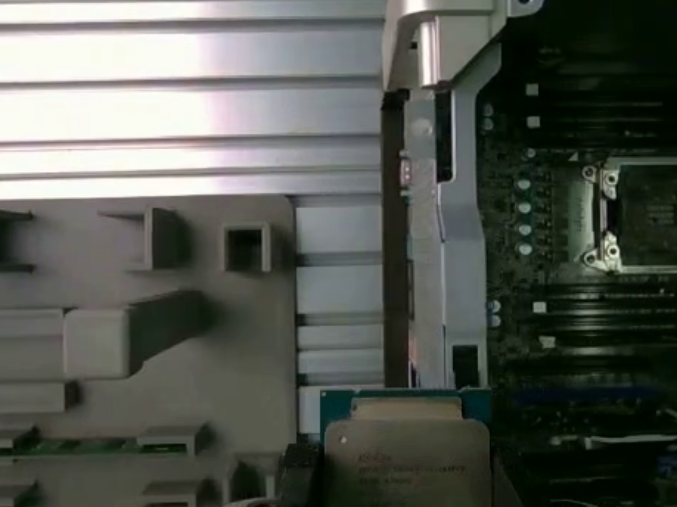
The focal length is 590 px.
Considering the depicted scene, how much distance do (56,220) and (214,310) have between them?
4.70 inches

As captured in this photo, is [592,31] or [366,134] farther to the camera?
[366,134]

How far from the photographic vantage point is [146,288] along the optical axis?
1.279 feet

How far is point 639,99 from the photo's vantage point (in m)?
0.365

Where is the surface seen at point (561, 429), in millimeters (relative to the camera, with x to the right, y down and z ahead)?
(122, 96, 315)

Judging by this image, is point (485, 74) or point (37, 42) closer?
point (485, 74)

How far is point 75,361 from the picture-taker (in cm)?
24.9

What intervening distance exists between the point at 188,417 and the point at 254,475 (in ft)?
0.189

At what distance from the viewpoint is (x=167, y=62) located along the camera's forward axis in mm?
395

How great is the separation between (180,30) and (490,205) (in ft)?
0.780

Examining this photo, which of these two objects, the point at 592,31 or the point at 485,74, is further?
the point at 592,31

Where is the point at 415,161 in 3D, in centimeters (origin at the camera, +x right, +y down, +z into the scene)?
(4.2, -5.0, 31.6)

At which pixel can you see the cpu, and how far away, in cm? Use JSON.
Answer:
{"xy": [406, 491], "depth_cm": 14.9}

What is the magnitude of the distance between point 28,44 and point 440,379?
0.353 meters

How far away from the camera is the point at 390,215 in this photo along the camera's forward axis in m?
0.374

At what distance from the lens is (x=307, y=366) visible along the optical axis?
39.4 cm

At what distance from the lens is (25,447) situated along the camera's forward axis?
1.244ft

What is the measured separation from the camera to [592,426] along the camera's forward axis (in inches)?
12.42
